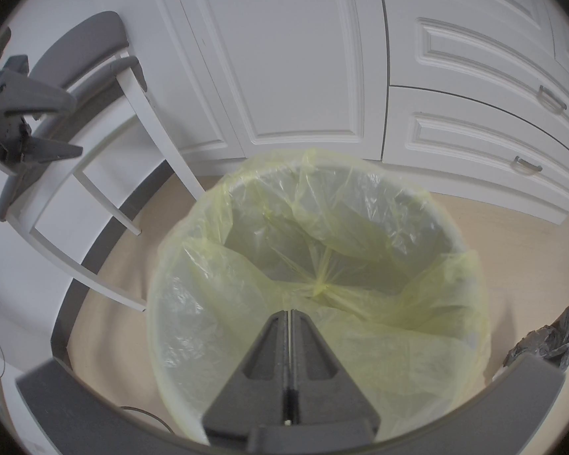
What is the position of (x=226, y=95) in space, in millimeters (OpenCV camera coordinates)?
(-150, -340, 360)

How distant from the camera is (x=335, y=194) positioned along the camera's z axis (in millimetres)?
154

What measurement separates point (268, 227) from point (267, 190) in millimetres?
38

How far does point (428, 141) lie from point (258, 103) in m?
0.41

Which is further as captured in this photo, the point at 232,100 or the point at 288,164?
the point at 232,100

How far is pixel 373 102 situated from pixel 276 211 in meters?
0.31

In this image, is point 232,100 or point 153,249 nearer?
point 232,100

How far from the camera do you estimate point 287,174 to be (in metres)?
0.16

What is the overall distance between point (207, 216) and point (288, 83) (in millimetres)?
343

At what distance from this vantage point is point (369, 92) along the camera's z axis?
0.26m

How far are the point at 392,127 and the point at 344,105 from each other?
4.49 inches

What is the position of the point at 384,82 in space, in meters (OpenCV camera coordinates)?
(0.187, -0.271, 0.230)

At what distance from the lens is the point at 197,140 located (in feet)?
1.72

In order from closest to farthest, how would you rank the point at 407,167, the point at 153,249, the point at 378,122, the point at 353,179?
the point at 353,179 < the point at 378,122 < the point at 407,167 < the point at 153,249

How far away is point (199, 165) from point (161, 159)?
33.1 centimetres

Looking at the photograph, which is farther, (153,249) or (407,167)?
(153,249)

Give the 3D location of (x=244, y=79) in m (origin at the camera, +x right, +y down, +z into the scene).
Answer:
(-0.095, -0.345, 0.314)

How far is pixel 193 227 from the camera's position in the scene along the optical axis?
0.472ft

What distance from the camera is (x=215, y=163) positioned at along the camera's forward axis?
0.61 meters

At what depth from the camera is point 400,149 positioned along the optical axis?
0.32 meters

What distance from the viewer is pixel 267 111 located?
373mm

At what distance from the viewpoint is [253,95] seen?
34.4cm

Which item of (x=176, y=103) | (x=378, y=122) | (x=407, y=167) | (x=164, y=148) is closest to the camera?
(x=164, y=148)
